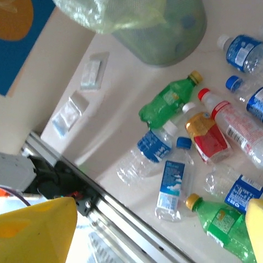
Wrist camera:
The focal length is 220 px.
**From the wrist camera view, how far is the loose bottles at (206,134) from the fingertips in inches? No need to be exact.**
12

